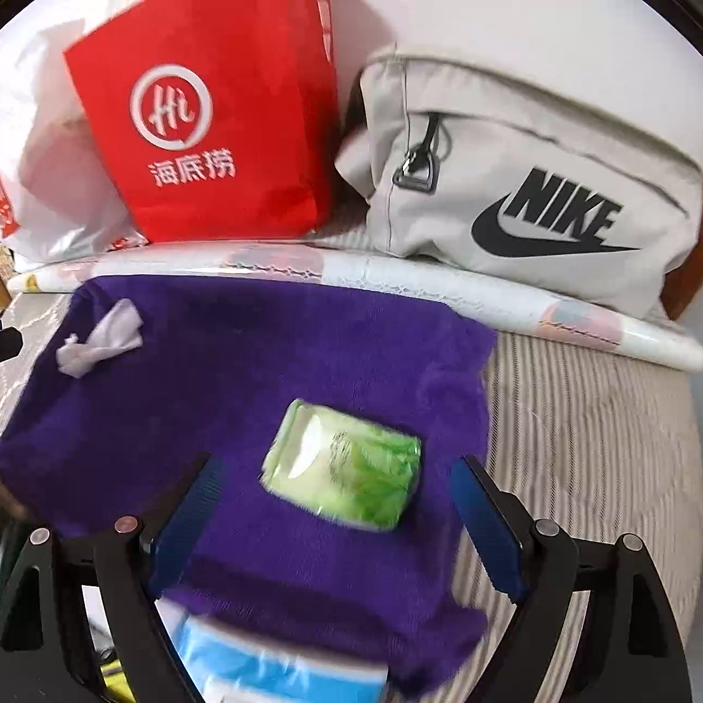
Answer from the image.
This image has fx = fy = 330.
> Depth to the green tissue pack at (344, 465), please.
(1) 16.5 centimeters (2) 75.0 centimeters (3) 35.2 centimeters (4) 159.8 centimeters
1
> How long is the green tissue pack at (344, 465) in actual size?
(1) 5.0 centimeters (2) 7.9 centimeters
2
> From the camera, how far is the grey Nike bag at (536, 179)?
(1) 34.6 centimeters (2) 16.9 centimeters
2
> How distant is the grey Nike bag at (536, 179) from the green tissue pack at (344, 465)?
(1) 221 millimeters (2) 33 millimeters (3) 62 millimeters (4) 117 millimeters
1
